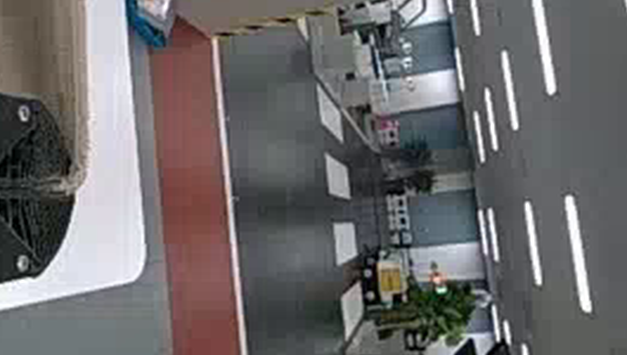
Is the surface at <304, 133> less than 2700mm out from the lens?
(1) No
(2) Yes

1

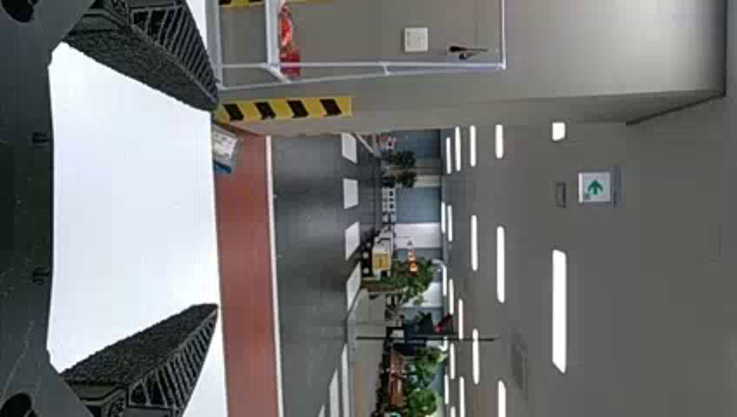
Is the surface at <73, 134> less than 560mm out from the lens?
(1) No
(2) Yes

2

